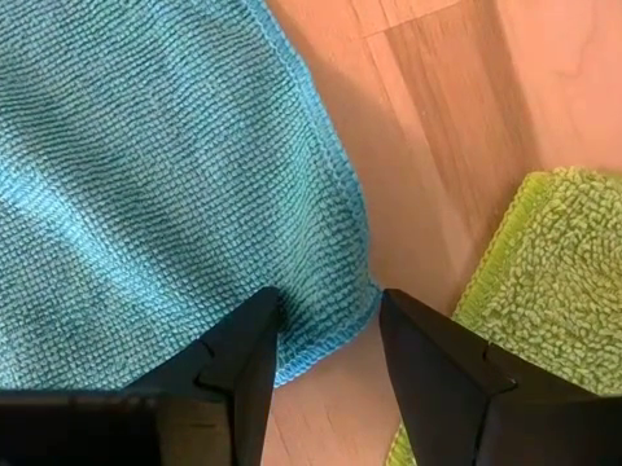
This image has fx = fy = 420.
Judging by eye, the green towel located at (582, 285) is 4.4 inches from the camera.
Of the teal towel located at (75, 181) and the spot at pixel (275, 344), the one sitting further away is the teal towel located at (75, 181).
Depth comparison of the spot at pixel (588, 80) and the spot at pixel (439, 418): the farther is the spot at pixel (588, 80).
From where the picture was taken, the spot at pixel (23, 157) is about 4.8 inches away.
The Euclidean distance from the teal towel located at (75, 181) to the spot at pixel (275, 344) measures 3.1 inches.
